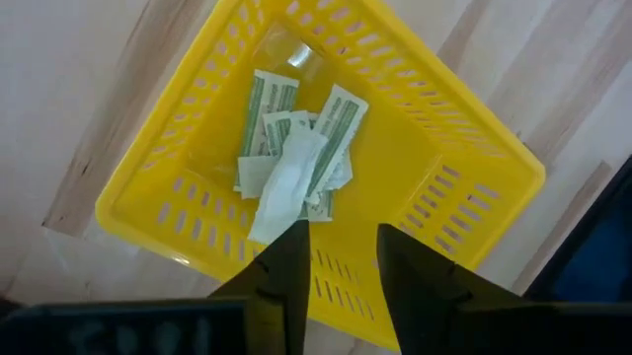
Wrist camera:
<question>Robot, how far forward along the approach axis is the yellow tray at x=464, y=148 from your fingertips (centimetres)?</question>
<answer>Around 6.5 centimetres to go.</answer>
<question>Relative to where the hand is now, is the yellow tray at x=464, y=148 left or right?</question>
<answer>right</answer>
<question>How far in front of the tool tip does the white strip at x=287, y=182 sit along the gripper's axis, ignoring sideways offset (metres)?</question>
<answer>Looks like 0.049 metres.</answer>
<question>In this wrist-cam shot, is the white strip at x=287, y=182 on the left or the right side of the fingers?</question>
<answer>Pretty sure it's left.</answer>
